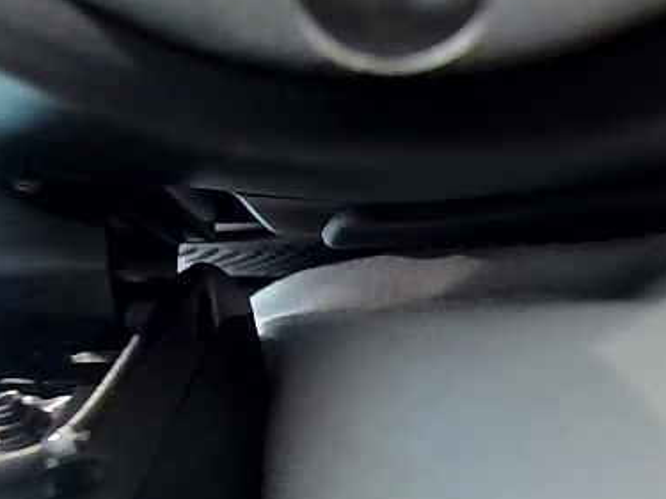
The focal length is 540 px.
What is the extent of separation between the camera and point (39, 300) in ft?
0.199

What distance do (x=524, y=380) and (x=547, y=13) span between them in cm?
4.7

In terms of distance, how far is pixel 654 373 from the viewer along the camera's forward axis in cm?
6.9

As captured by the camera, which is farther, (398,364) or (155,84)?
(398,364)

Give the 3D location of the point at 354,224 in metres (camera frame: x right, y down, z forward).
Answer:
(0.003, -0.003, 0.070)

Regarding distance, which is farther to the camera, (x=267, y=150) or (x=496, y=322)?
(x=496, y=322)

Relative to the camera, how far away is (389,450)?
0.239 feet

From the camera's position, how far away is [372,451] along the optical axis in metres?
0.074

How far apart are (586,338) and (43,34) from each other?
0.073 metres

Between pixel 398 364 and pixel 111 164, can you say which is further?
pixel 398 364

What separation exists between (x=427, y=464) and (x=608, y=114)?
1.85 inches

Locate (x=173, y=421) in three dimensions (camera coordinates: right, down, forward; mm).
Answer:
(-18, 20, 60)

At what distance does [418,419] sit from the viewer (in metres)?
0.074

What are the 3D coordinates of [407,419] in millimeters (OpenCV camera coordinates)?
(11, 25, 75)

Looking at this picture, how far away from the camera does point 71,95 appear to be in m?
0.051

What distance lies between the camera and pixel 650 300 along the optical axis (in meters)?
0.077

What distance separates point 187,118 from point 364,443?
5.0 cm

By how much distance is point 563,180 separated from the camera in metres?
0.060

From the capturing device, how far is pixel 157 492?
0.057m

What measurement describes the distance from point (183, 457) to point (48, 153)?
0.036 m

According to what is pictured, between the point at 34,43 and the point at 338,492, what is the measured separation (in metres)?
0.062
